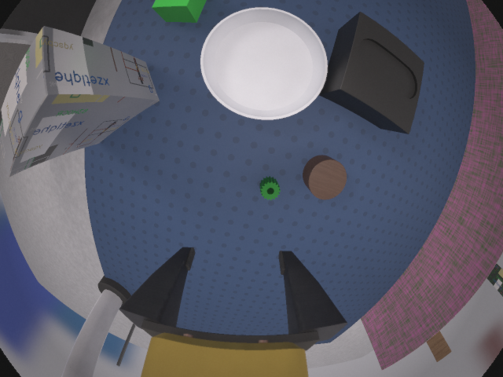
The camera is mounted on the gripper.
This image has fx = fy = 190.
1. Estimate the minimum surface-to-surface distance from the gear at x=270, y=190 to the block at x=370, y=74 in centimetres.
Around 10.6 cm
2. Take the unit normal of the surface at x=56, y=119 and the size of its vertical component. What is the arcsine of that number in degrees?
Around 0°
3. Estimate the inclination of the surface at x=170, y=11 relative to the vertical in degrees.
Around 0°
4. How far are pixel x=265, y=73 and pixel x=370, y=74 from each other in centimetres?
Around 10.3 cm
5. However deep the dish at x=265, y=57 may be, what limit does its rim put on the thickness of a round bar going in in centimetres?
Around 11.8 cm
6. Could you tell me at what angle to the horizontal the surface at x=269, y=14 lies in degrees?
Around 68°
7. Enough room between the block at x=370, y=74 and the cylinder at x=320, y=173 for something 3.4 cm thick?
Yes
